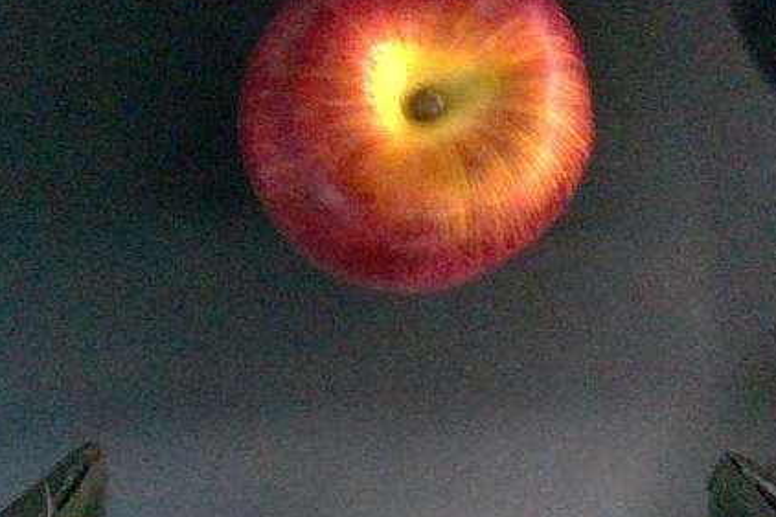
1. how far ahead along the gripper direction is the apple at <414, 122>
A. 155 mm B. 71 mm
B
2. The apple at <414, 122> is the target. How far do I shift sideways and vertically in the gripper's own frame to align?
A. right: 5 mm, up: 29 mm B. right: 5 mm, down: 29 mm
A
